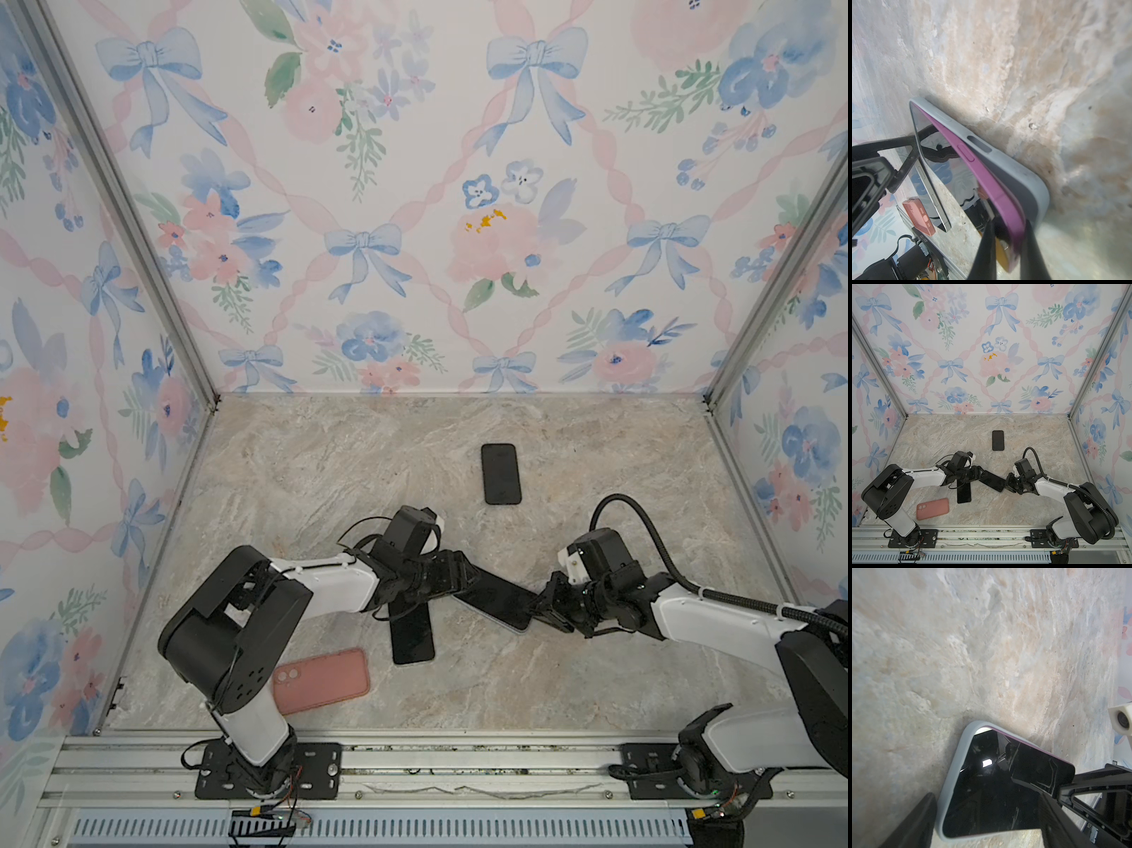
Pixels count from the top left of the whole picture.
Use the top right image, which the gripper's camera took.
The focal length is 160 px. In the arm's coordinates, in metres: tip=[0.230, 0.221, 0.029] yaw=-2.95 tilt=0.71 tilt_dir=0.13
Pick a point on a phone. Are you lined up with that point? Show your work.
Phone: pixel (999, 194)
Spot straight below the gripper: (1024, 209)
Gap right in the picture ≈ -0.001 m
Gap up in the picture ≈ 0.028 m
Picture right, in the arm's axes = (cos(yaw), sin(yaw)) = (cos(-2.95), sin(-2.95)) = (-0.982, -0.190)
Picture up, in the arm's axes = (-sin(yaw), cos(yaw)) = (0.190, -0.982)
Move = gap right × picture right + gap up × picture up = -0.001 × (-0.982, -0.190) + 0.028 × (0.190, -0.982) = (0.006, -0.027) m
Target = tip + move = (0.230, 0.221) + (0.006, -0.027) = (0.236, 0.194) m
Distance to move = √(0.006² + (-0.027)²) = 0.028 m
Lined up (within 0.02 m)? 0.028 ≥ 0.02, so no
